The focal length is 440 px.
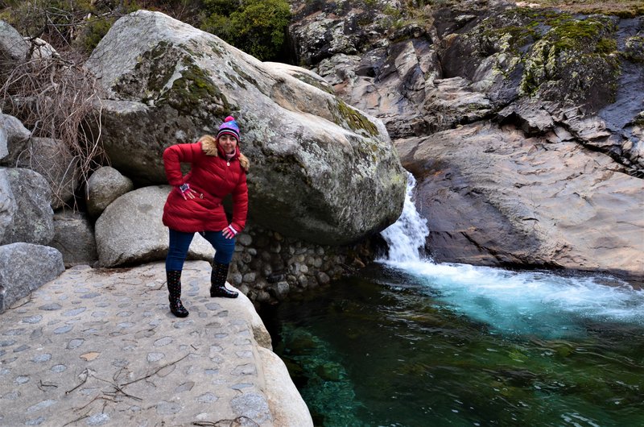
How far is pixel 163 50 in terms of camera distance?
5.70m

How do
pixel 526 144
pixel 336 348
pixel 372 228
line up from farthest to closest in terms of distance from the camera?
pixel 526 144, pixel 372 228, pixel 336 348

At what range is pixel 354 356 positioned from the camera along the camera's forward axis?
17.2 feet

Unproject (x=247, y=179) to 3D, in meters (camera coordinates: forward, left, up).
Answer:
(5.73, 0.97, 0.45)

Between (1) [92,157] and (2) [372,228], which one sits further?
(2) [372,228]

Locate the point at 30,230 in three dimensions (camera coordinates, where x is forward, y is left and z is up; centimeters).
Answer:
(494, 328, -19)

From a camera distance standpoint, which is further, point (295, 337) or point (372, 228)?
point (372, 228)

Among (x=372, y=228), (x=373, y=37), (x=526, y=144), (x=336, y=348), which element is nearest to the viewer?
(x=336, y=348)

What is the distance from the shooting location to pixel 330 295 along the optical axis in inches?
286

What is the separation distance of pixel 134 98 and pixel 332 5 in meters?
13.9

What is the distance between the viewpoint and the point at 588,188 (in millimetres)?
9312

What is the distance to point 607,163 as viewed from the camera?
9.76m

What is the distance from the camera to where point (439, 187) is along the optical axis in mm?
10234

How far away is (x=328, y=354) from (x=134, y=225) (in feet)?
9.38

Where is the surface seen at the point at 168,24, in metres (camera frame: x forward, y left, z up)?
(5.97, 2.08, 2.56)

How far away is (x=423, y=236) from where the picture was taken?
30.8ft

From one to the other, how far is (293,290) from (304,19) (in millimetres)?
13068

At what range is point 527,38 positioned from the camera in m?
13.0

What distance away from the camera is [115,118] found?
561 centimetres

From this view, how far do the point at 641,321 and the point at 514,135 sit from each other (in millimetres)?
6140

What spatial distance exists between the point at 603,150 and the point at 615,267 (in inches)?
133

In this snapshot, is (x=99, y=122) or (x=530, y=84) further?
(x=530, y=84)

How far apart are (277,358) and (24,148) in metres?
4.13
